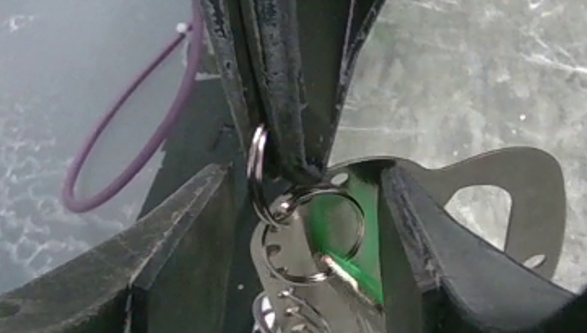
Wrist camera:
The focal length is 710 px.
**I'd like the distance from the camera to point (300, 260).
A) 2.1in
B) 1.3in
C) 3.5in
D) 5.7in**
D)

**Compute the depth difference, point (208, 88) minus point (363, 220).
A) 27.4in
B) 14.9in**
B)

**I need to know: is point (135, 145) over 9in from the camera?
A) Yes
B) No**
A)

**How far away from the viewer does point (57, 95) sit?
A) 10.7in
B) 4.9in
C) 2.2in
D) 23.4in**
D)

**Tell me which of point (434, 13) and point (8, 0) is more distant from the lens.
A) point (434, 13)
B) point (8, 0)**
B)

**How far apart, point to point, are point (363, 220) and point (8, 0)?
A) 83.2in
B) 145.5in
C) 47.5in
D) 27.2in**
D)

